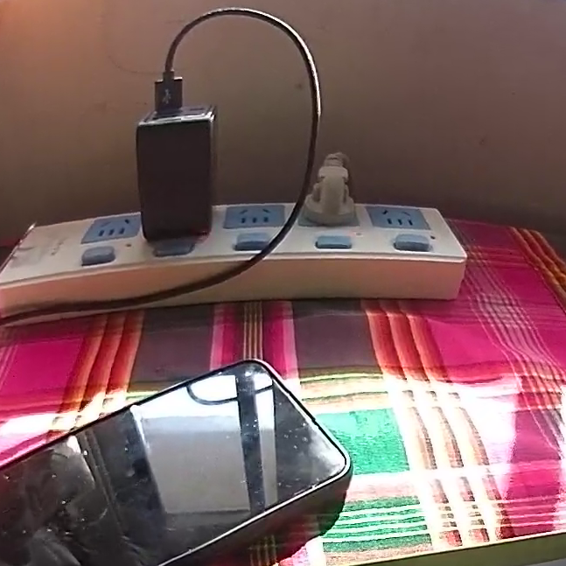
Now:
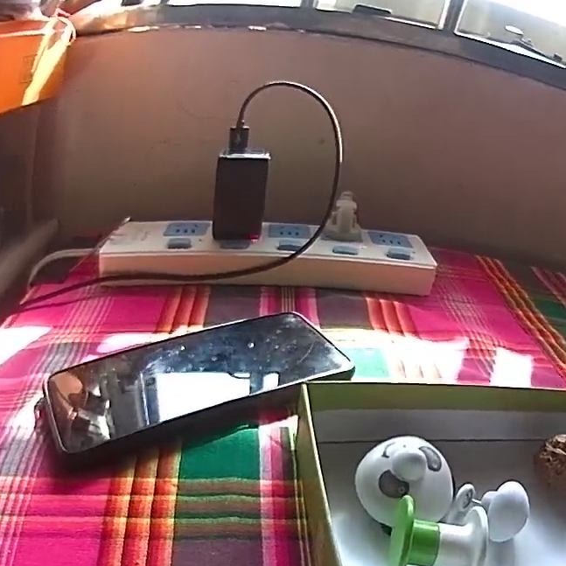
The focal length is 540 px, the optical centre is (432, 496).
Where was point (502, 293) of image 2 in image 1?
[552, 285]
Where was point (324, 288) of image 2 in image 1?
[304, 300]
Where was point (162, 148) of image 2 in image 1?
[93, 118]
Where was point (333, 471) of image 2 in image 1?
out of view
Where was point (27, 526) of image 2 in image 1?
out of view
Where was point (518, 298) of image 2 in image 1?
out of view
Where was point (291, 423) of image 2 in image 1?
out of view
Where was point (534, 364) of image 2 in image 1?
out of view
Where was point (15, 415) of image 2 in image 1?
out of view
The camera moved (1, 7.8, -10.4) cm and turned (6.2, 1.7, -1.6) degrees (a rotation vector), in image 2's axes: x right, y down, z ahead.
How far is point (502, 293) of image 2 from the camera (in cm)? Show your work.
Match in image 1: (552, 285)
Lens distortion: too large to triangulate
Depth ≈ 44.1 cm
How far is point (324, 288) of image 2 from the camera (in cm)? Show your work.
Match in image 1: (304, 300)
Lens distortion: too large to triangulate
Depth ≈ 36.7 cm
